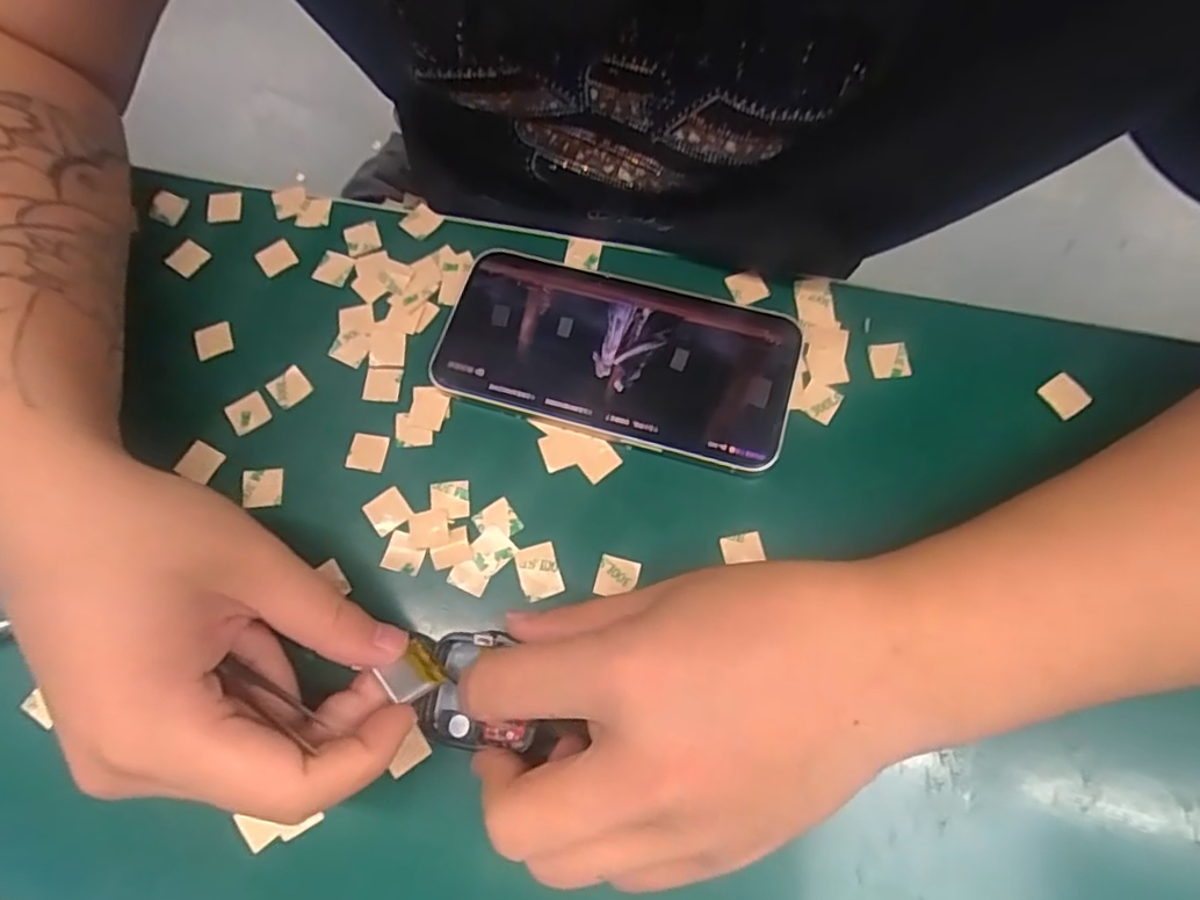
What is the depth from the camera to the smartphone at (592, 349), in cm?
28.4
